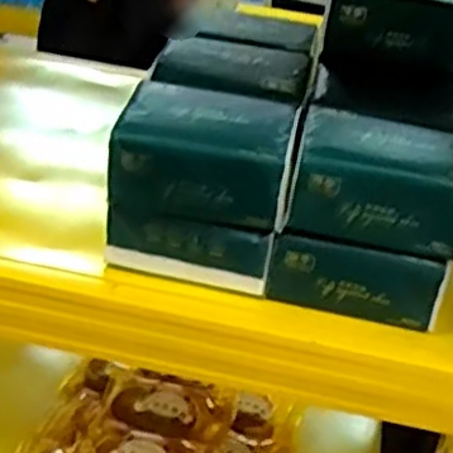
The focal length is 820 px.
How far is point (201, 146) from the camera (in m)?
0.54
